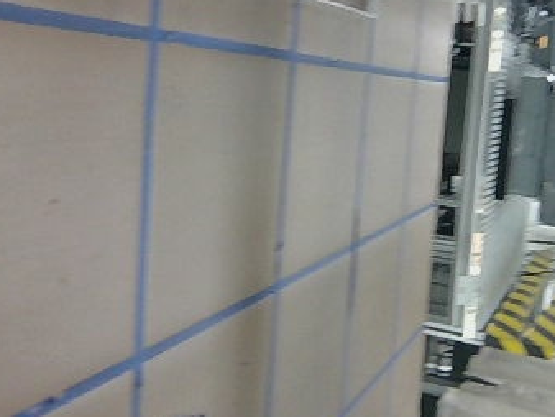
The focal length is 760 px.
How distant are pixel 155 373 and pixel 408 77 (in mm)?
684

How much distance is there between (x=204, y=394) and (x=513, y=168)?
151.7 cm

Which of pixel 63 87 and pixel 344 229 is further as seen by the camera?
pixel 344 229

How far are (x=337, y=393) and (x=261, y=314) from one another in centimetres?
31.3

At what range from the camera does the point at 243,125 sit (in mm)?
694

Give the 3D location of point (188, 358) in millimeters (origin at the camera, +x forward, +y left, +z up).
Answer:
(670, 74, -126)

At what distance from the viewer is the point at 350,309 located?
3.477 feet

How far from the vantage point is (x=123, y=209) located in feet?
1.817

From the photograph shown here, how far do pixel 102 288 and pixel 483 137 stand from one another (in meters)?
1.487

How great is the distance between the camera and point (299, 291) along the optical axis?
0.881 m

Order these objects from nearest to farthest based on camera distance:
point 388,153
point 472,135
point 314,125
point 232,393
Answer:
point 232,393, point 314,125, point 388,153, point 472,135

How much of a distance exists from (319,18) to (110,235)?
37.8 cm

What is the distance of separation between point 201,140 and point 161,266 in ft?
0.348

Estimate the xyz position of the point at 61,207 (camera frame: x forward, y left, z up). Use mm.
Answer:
(495, 132, 1)

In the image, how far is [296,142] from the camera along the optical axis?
31.67 inches

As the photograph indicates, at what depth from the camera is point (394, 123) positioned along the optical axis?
1124 millimetres

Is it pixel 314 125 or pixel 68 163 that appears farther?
pixel 314 125

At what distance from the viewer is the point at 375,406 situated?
1.239 meters

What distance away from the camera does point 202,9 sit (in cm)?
60.2

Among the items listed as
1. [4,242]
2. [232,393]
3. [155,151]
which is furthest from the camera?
[232,393]

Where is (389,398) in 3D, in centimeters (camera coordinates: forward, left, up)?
(130.6, -19.2, -32.2)

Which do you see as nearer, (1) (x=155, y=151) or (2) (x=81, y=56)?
(2) (x=81, y=56)

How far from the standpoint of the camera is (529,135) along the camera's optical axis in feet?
6.570
